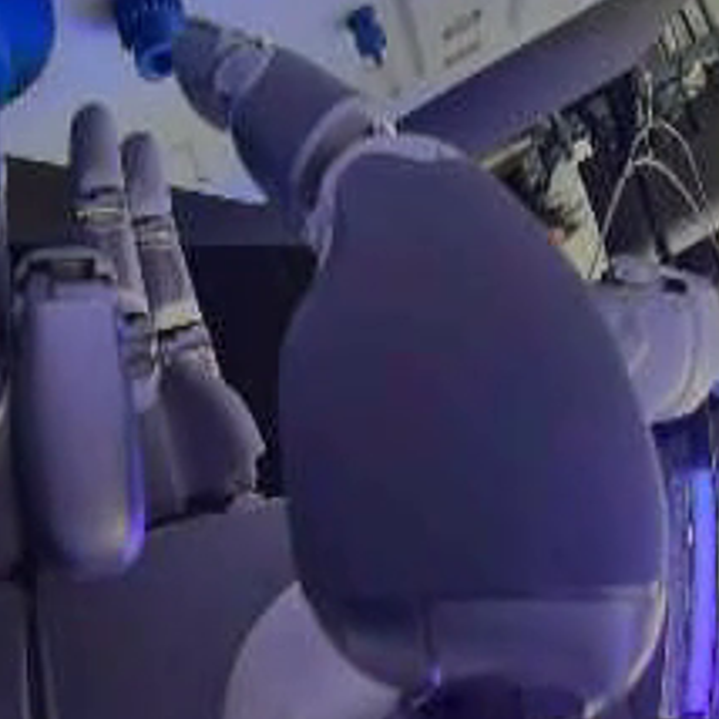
What depth does the camera see point (633, 31) at? Use millimeters. No need to be exact. Digits only.
Answer:
401
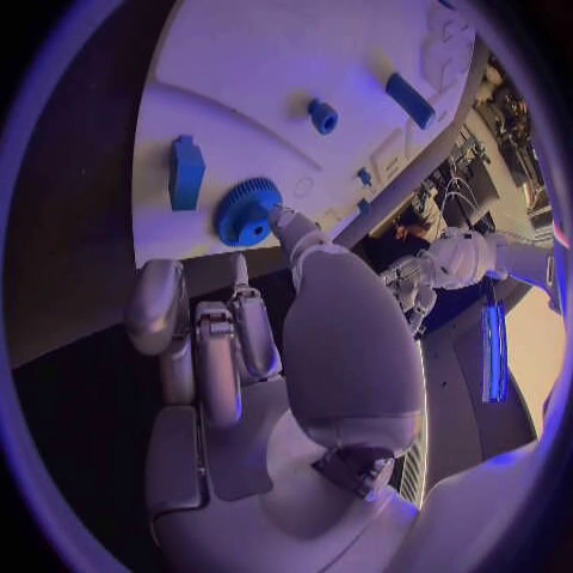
What depth does the camera see the small blue block seen at (185, 171) at? Use millimeters. No need to be exact. Digits only.
Answer:
52
